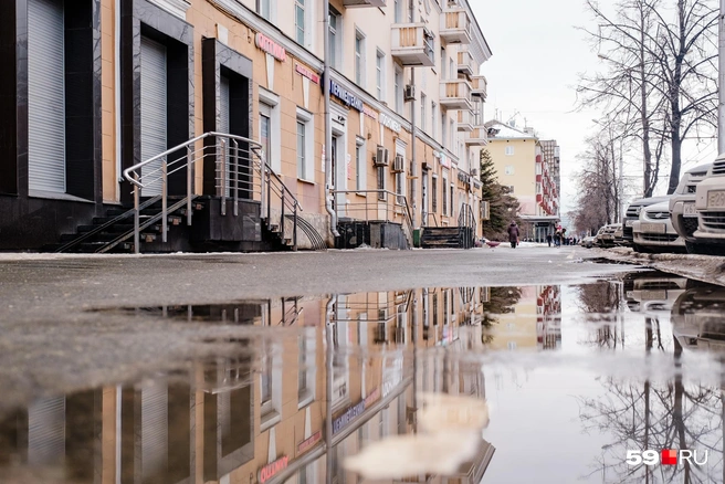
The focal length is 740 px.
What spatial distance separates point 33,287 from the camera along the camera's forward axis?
4.50 metres

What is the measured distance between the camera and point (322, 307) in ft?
12.3

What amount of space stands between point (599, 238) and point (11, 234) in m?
30.3

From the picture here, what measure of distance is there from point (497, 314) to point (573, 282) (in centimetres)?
262

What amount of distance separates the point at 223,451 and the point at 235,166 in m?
13.6

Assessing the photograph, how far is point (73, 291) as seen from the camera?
4320 millimetres

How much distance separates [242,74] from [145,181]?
397 centimetres

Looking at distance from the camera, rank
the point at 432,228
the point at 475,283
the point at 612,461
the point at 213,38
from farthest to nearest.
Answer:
1. the point at 432,228
2. the point at 213,38
3. the point at 475,283
4. the point at 612,461

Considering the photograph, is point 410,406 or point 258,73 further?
point 258,73

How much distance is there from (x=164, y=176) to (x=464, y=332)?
948 centimetres

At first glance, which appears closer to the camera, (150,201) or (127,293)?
(127,293)

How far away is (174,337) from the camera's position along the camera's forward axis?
250 cm

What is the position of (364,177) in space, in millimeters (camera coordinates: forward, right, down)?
(25203, 57, -2205)

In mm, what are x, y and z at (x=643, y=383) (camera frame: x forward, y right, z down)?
(1772, 675, 341)

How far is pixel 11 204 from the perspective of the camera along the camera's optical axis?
9.96 m

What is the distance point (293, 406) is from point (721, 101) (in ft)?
63.7

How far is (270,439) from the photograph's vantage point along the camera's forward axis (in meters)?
1.39

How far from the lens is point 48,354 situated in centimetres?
212

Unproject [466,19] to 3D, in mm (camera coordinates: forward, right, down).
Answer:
(39031, 5517, -11763)

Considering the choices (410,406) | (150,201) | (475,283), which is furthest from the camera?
(150,201)

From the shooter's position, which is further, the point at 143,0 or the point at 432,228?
the point at 432,228

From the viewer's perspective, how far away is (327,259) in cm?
1133

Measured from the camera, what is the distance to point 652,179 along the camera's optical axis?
30906mm
